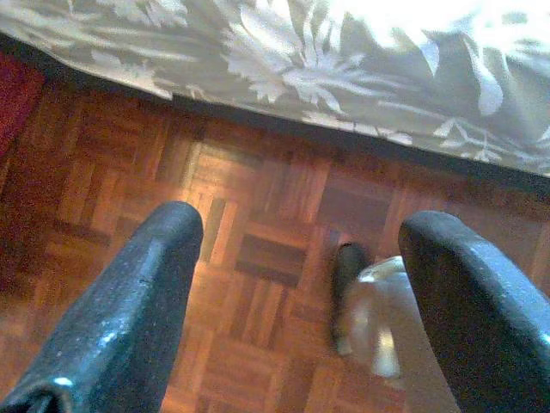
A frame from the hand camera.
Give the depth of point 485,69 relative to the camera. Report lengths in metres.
around 0.284 m
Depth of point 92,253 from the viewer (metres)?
around 0.683 m
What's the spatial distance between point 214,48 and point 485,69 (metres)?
around 0.251 m
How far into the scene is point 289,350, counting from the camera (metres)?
around 0.653 m
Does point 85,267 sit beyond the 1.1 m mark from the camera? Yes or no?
no
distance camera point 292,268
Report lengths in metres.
around 0.651 m
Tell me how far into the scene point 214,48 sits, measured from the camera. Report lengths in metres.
around 0.353 m
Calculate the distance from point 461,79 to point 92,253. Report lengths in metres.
around 0.683 m
